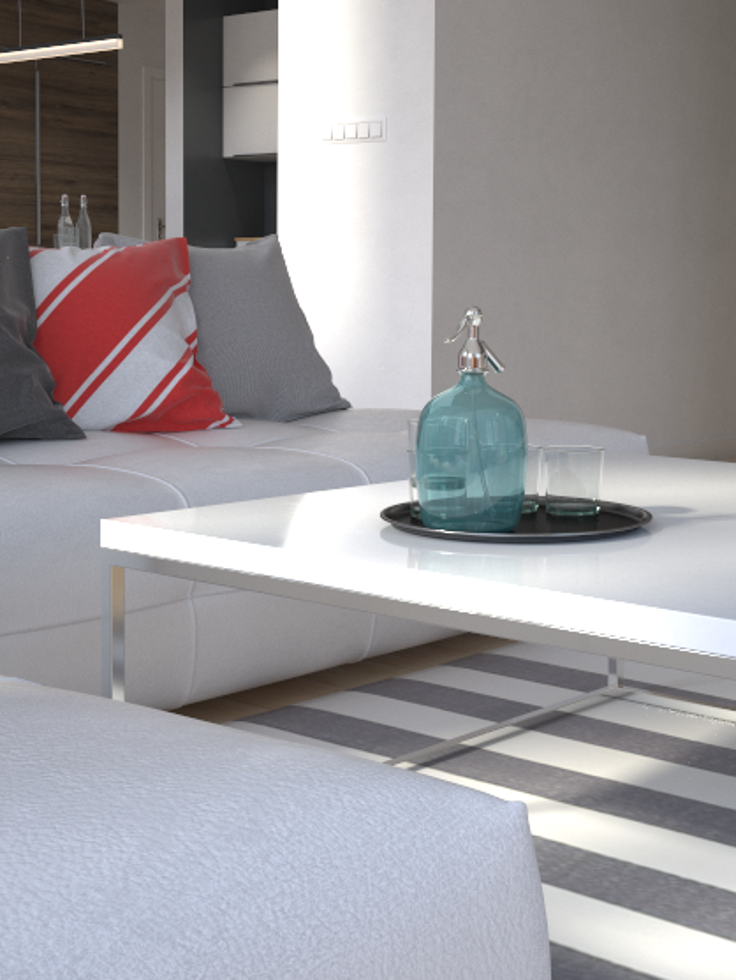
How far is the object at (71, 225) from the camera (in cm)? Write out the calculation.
Opposite edges: (83, 194), (83, 249)
Actual size ≈ 23.7 cm
Size in pixels = 249 - 194 = 55 px
Focal length ≈ 1560 px
Distance = focal length * actual size / size in pixels = 1560 * 23.7 / 55 = 672.2 cm
